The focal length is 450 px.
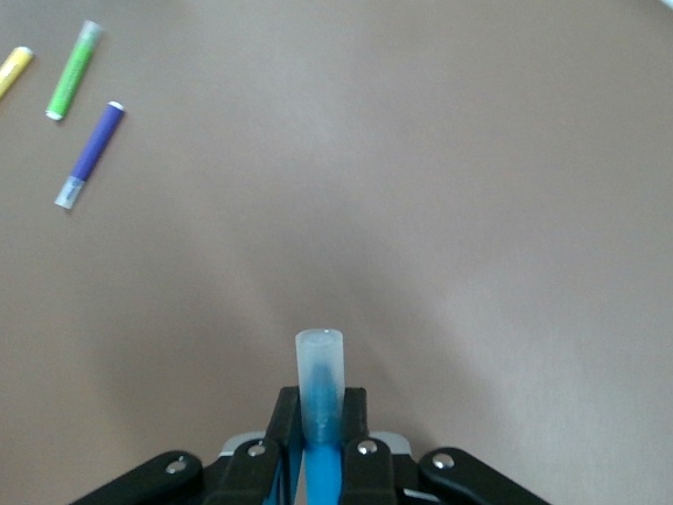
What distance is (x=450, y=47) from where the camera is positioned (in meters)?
0.43

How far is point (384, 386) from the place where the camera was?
0.37m

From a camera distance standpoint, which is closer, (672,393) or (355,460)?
(355,460)

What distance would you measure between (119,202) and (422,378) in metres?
0.36

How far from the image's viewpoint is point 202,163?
0.47 meters

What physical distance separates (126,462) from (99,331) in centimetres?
12.7

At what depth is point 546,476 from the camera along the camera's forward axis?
321 mm

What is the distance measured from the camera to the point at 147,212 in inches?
18.82

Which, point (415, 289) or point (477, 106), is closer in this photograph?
point (415, 289)

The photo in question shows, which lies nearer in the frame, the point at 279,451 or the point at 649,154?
the point at 279,451

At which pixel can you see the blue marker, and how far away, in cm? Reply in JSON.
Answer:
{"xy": [321, 404], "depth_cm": 14.3}

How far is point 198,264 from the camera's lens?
1.458ft

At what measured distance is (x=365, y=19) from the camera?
1.529ft

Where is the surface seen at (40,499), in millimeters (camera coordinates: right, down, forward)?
(-274, 229, 427)

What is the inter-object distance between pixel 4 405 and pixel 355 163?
1.401ft

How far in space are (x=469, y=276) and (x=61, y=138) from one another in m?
0.49

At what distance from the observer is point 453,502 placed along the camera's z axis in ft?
0.33

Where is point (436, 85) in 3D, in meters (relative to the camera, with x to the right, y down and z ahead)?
(0.096, -0.159, 0.424)
